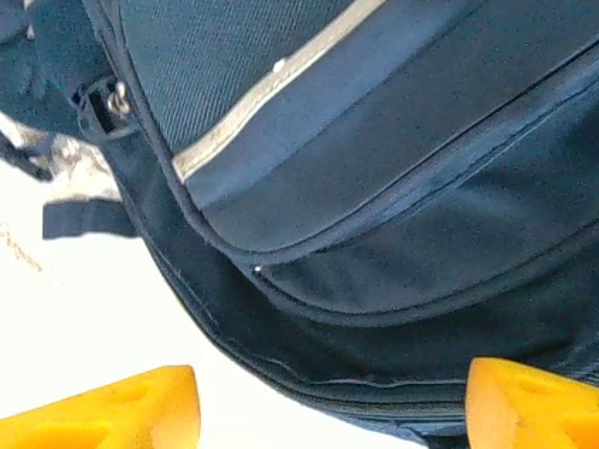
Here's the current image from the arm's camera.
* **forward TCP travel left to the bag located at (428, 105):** 73 millimeters.
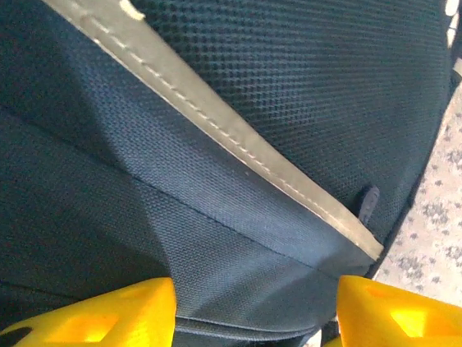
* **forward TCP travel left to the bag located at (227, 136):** 7 millimeters.
